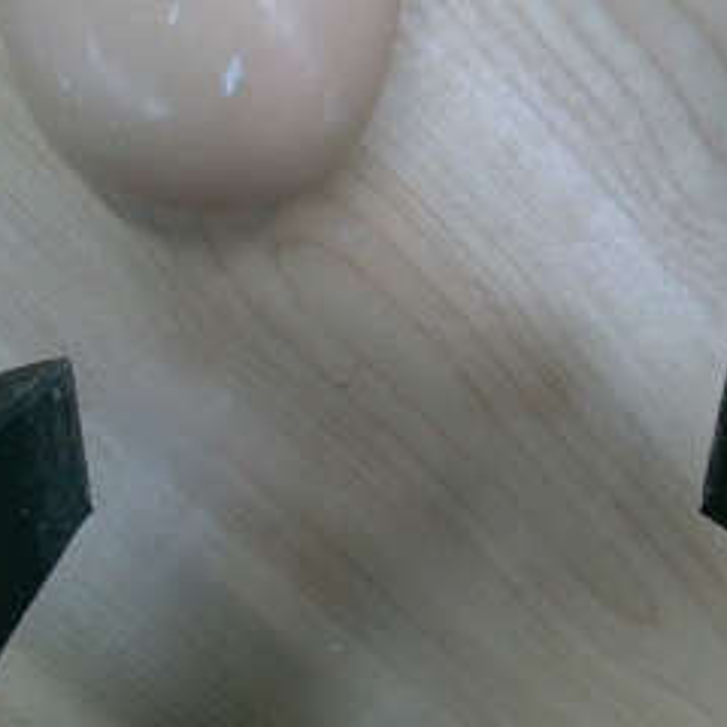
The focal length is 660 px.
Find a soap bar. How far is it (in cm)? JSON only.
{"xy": [192, 92], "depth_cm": 8.5}
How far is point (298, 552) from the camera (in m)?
0.124
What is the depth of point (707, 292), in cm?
11.6
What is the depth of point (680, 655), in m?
0.129
